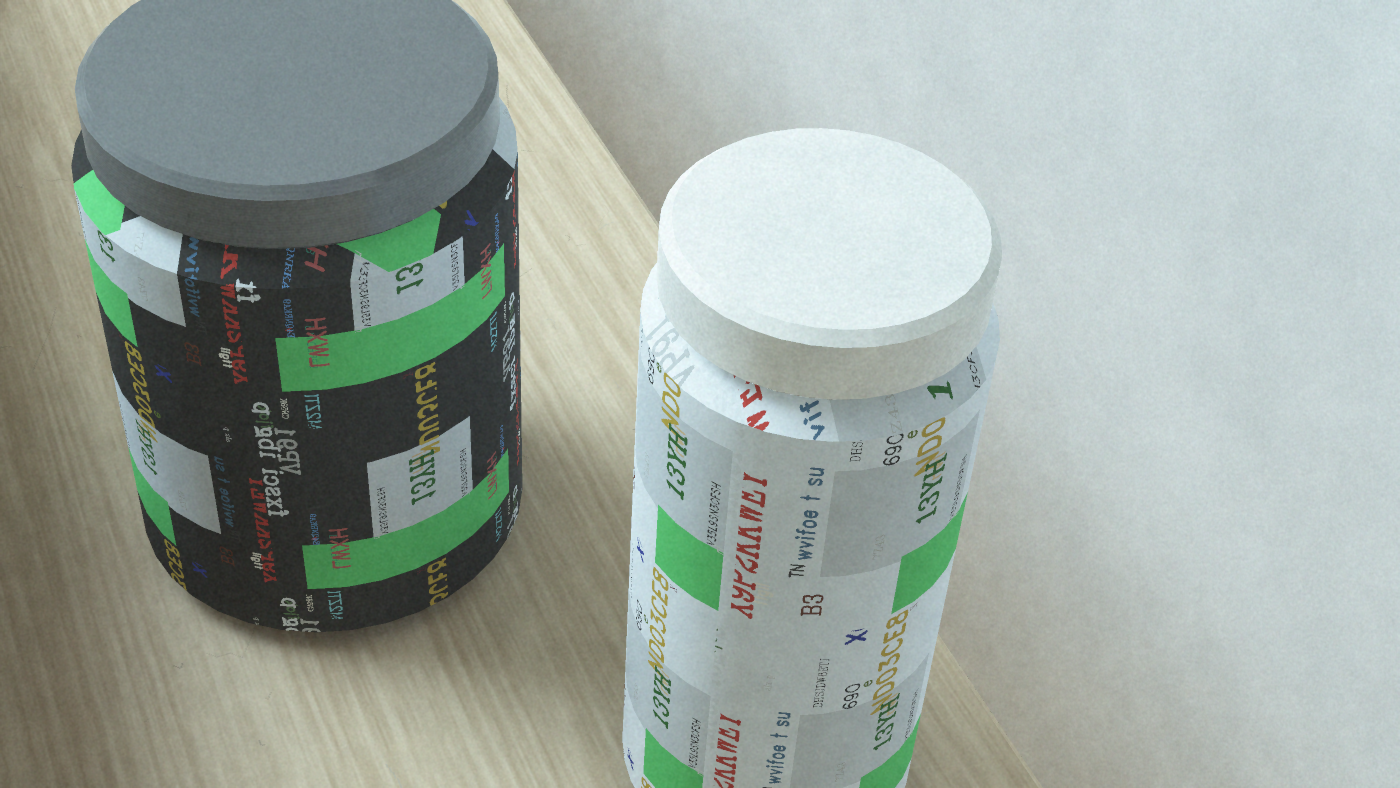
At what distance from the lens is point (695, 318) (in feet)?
1.03

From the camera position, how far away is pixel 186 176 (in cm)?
35.8

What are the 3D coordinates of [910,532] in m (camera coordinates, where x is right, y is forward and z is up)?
(0.036, 0.337, -0.024)

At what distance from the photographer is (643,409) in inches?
13.42

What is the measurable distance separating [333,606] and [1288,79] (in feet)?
1.04

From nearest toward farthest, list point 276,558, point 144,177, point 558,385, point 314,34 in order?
1. point 144,177
2. point 314,34
3. point 276,558
4. point 558,385

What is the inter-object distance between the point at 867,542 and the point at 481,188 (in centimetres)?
11.1

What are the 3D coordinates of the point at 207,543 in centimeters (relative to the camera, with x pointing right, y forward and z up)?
(-10.6, 42.2, -3.2)

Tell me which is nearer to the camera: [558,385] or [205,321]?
[205,321]

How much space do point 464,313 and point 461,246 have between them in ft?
0.06

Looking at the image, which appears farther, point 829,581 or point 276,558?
point 276,558

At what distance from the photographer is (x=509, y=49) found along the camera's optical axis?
2.017 ft

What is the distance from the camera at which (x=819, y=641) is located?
1.145 ft

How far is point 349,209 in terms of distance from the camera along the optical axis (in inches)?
14.26

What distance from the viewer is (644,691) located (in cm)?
38.4

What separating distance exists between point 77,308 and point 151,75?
6.07 inches

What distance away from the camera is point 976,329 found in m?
0.32
